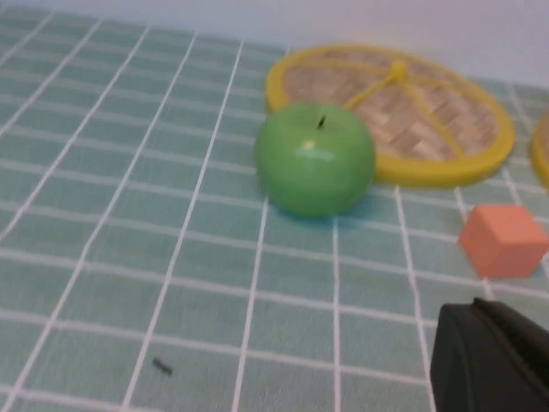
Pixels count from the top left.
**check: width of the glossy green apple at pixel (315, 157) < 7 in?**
yes

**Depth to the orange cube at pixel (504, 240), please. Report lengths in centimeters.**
30.7 cm

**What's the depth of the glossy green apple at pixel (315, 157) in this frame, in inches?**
11.8 in

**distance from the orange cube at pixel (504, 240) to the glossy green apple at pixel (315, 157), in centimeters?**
12.3 cm

